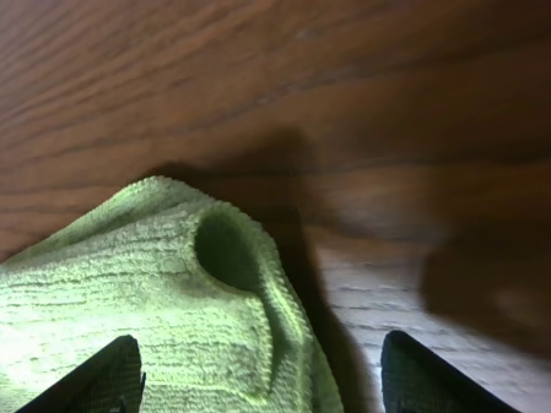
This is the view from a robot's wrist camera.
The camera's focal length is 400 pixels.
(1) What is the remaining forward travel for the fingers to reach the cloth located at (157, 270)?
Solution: 39mm
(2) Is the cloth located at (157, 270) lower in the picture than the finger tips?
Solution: no
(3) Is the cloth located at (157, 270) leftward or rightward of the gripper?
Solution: left
